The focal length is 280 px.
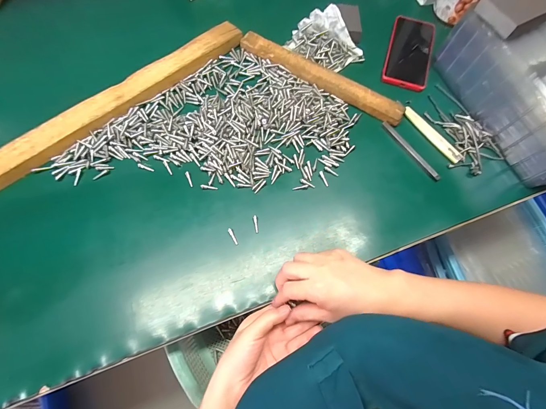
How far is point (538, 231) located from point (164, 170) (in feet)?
2.911

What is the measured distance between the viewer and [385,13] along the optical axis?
60.0 cm

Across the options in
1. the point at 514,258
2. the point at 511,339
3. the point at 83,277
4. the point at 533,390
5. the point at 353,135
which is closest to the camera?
the point at 533,390

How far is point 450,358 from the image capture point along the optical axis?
0.681 feet

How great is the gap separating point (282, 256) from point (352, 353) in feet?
0.575

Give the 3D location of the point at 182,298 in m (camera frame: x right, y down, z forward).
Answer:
(-0.116, 0.120, 0.361)

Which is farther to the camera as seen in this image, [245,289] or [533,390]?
[245,289]

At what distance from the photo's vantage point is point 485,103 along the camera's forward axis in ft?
1.479

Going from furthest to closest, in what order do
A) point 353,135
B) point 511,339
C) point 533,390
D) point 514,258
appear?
point 514,258 → point 353,135 → point 511,339 → point 533,390

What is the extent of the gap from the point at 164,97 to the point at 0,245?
0.301 metres

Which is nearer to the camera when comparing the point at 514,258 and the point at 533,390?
the point at 533,390

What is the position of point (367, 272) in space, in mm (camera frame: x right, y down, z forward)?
(106, 77, 319)

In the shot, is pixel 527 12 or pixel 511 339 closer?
pixel 511 339

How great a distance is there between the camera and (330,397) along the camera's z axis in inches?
8.10

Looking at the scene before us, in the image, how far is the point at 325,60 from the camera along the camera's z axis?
49.7cm

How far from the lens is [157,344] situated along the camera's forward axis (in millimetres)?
339

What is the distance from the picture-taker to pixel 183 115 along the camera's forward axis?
1.460 feet

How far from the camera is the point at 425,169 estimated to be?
1.443ft

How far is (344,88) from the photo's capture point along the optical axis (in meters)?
0.471

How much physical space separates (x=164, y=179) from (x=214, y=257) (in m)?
0.138

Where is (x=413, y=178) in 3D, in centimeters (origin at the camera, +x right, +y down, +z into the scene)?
(21.7, -4.0, 43.8)

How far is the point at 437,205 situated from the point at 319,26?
14.62 inches
